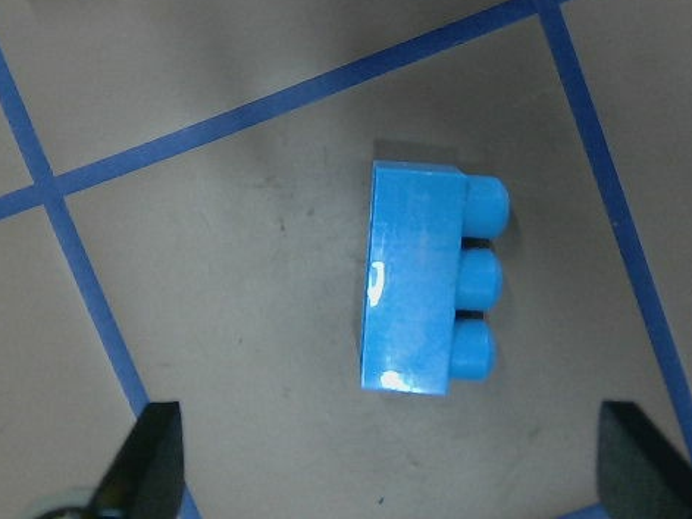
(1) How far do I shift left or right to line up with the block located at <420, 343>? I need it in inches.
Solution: Right: 0.8 in.
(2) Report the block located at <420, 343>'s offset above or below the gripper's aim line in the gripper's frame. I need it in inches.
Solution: Down: 1.2 in.
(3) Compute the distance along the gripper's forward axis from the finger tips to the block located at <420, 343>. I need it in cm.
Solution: 12.4 cm.
